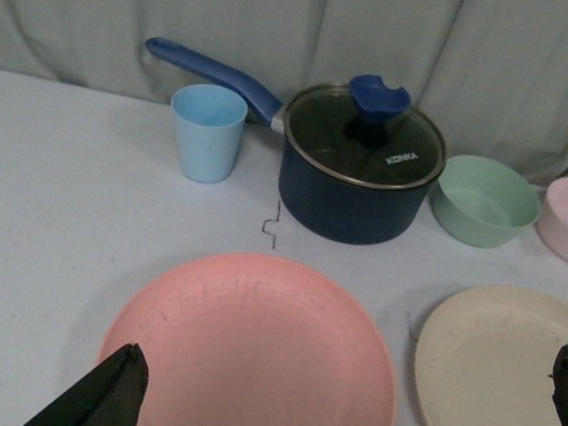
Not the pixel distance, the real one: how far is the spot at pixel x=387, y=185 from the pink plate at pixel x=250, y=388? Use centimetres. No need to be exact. 21
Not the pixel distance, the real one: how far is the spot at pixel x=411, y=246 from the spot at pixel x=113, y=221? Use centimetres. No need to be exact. 31
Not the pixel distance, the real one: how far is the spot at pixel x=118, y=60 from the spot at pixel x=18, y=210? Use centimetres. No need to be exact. 21
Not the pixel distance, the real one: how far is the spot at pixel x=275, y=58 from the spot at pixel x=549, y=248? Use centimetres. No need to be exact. 38
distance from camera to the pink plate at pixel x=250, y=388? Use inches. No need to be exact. 15
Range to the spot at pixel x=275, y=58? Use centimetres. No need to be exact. 55
